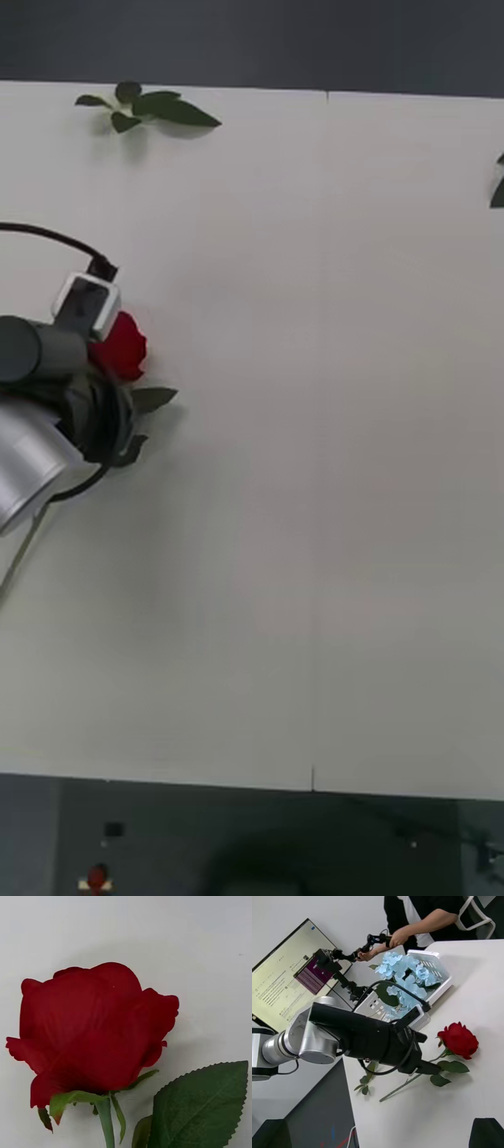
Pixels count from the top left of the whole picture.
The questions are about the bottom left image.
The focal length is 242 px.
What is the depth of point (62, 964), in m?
0.171
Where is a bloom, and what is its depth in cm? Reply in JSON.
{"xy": [94, 1030], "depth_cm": 9.8}
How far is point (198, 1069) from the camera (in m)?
0.136
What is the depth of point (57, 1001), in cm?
9.9
